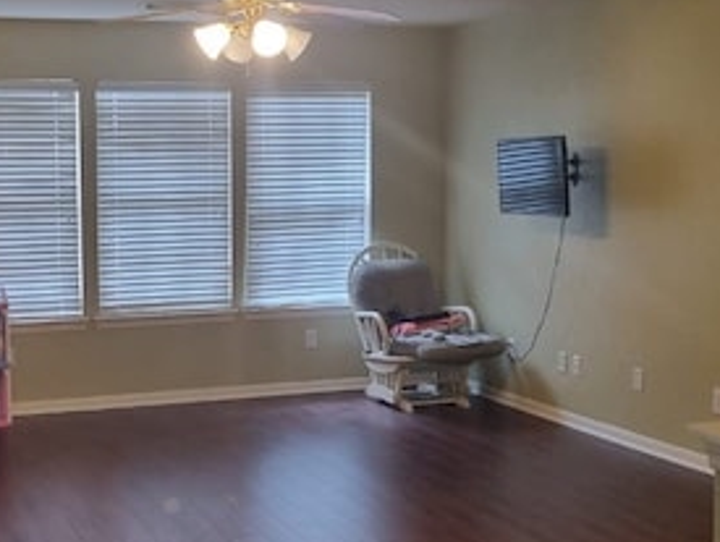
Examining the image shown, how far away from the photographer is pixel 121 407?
673cm

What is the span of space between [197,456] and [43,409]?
1.39 meters

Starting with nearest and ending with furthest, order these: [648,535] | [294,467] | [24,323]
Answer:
[648,535] → [294,467] → [24,323]

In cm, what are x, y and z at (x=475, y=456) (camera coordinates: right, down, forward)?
(57, 95, 577)

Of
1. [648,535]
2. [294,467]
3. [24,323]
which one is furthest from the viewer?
[24,323]

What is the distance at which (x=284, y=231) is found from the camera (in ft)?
23.6

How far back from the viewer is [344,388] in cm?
737

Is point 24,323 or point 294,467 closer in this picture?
point 294,467

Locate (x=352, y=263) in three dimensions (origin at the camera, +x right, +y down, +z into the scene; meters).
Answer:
(-0.06, -0.05, 7.40)

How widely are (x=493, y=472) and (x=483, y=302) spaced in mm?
1918

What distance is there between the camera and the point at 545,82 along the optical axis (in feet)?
21.5

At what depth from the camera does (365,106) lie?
7.34 m

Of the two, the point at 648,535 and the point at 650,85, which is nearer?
the point at 648,535

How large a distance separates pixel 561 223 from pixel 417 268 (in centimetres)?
109

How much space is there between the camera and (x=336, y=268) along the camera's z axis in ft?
24.2

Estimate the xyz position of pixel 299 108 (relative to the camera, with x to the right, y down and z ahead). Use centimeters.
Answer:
(-40, -105, 716)

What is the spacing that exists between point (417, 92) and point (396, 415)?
220 centimetres

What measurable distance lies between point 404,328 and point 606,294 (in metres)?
1.29

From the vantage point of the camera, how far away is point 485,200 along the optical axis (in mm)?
7219

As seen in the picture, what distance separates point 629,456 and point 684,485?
52 cm

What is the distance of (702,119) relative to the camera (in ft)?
18.2

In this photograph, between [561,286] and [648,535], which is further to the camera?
[561,286]

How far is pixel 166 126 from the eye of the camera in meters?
6.79
